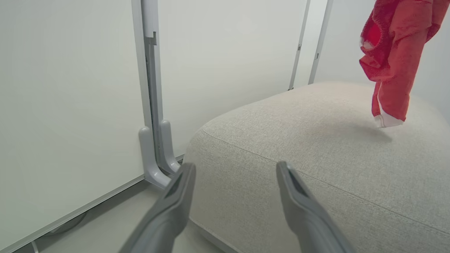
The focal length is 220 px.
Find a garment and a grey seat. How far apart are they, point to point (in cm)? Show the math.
Garment: at (404, 21), depth ≈ 30.7 cm
Grey seat: at (390, 177), depth ≈ 31.2 cm
Difference across the image ≈ 23.3 cm
Depth difference = 31.2 − 30.7 = 0.5 cm
Total distance = √(difference across the image² + depth difference²) = √(23.3² + 0.5²) = 23.3 cm
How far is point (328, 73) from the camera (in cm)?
135.5
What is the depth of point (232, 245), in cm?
45.2
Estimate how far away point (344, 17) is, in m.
1.191
